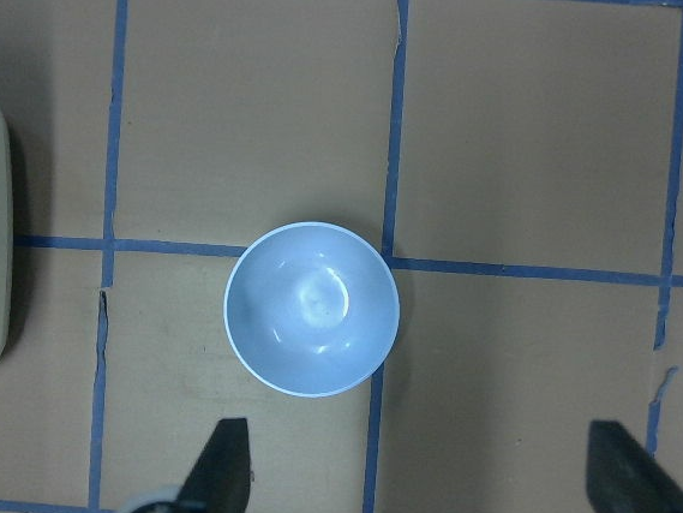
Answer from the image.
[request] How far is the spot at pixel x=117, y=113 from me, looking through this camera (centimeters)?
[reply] About 48.7 cm
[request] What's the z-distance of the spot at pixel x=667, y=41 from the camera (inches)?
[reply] About 18.3 in
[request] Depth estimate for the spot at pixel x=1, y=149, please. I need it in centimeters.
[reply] About 46.7 cm
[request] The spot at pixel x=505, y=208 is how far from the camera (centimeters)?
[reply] About 47.7 cm
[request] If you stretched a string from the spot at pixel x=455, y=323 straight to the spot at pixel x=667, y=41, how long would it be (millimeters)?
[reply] About 302 mm
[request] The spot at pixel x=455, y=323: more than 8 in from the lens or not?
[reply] Yes
